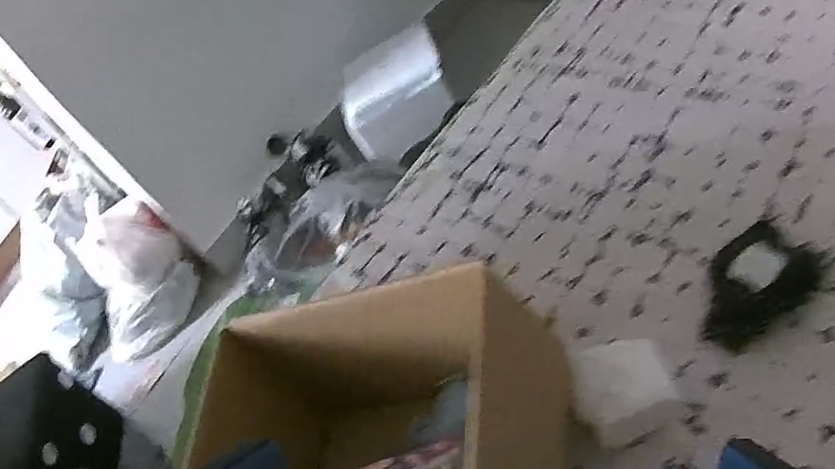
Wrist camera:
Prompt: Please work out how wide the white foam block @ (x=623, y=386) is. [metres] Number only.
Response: 0.044

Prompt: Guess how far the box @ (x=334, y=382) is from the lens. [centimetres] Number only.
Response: 36.7

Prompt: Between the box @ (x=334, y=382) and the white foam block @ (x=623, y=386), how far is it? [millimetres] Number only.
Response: 156

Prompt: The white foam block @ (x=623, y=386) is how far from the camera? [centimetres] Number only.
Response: 30.4

